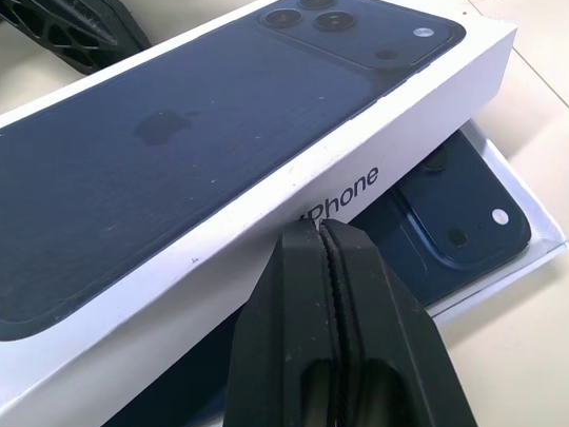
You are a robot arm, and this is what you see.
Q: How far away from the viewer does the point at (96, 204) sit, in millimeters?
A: 94
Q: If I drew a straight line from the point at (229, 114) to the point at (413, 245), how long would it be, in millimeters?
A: 76
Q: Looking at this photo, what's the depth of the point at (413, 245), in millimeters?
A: 142
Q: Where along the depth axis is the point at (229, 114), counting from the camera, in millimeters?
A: 112
